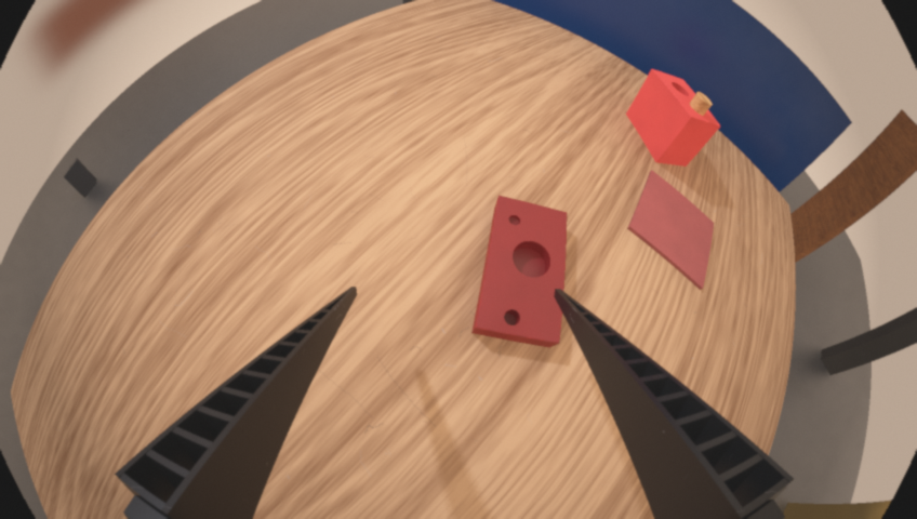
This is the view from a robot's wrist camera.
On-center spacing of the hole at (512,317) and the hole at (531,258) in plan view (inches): 1.6
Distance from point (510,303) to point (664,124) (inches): 9.8
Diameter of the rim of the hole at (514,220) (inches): 0.3
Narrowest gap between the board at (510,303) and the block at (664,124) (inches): 6.3
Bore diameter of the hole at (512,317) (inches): 0.4
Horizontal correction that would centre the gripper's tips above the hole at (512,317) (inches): 1.4
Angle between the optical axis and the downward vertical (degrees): 25
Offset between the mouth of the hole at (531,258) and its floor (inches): 0.4
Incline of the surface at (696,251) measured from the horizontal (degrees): 0
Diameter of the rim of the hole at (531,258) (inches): 1.0
